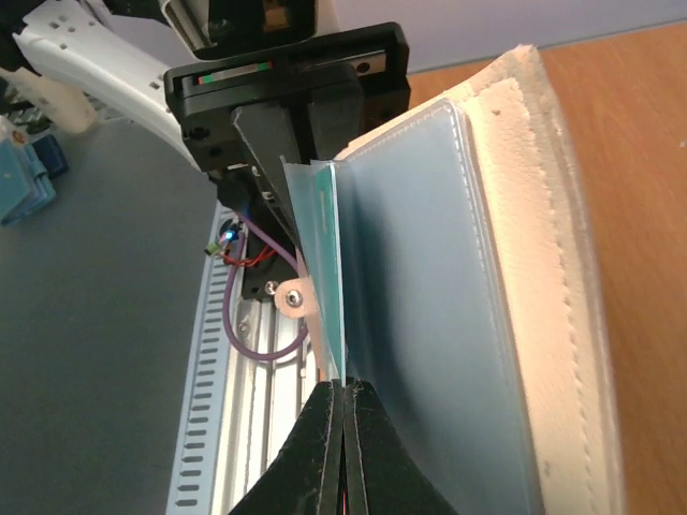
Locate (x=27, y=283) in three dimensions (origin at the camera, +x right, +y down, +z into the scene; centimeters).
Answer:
(-39.1, 3.7, 52.1)

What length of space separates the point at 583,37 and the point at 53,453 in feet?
2.82

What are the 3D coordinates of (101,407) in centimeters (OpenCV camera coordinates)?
(-23.6, 15.1, 41.3)

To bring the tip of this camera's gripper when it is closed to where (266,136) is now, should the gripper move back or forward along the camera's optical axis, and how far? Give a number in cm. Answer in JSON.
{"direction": "forward", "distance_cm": 6.3}

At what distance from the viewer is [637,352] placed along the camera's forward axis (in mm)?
342

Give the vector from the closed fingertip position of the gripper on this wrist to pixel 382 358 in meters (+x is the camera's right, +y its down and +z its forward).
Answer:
(0.011, -0.006, 0.018)

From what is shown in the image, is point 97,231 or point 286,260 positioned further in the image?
point 97,231

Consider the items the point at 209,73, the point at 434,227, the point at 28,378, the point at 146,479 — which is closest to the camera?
the point at 434,227

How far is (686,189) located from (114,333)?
1.991 ft

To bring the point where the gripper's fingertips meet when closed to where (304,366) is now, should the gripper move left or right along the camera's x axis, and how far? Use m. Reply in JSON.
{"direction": "left", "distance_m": 0.035}

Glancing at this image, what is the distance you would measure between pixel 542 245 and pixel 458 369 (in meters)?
0.03

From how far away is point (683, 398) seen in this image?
318mm

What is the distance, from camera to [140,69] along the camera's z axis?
36.9 centimetres

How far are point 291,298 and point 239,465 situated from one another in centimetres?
19.8

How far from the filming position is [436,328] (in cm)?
9.2

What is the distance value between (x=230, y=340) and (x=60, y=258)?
292 millimetres

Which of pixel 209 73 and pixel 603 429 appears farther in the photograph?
pixel 209 73

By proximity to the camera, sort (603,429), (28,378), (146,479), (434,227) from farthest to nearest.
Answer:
(28,378) > (146,479) > (434,227) > (603,429)

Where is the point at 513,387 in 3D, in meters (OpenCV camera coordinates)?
(0.031, 0.024, 0.075)

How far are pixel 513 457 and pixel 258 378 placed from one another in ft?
1.15

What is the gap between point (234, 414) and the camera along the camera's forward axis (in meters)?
0.38

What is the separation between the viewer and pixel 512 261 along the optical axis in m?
0.07

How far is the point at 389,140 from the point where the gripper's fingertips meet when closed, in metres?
0.06

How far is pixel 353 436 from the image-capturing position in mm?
71

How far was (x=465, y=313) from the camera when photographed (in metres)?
0.08

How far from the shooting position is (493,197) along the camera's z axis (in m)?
0.07
